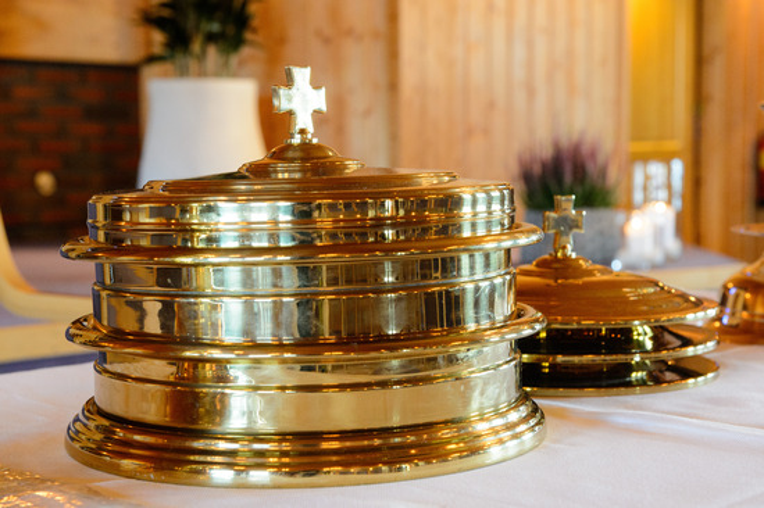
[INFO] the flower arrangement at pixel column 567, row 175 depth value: 328 centimeters
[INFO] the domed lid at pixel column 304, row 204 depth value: 104 centimeters
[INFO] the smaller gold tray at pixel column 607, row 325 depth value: 128 centimeters
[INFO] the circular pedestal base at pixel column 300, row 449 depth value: 104 centimeters
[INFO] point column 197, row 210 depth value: 105 centimeters
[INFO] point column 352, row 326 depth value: 105 centimeters
